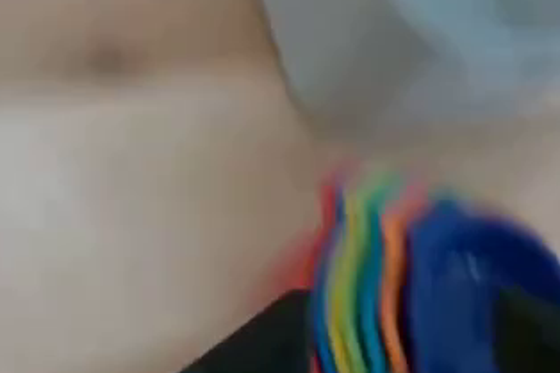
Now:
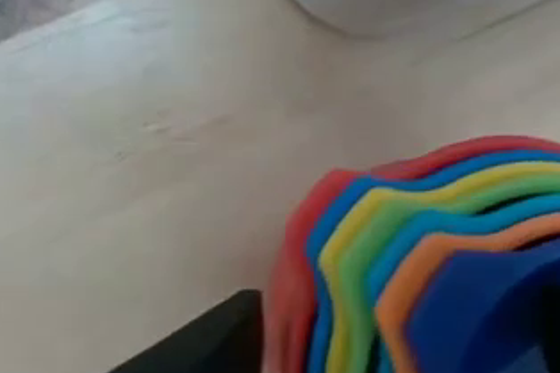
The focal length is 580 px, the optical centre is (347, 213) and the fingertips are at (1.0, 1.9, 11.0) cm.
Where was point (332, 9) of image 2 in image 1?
[325, 105]
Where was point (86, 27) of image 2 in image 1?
[167, 91]
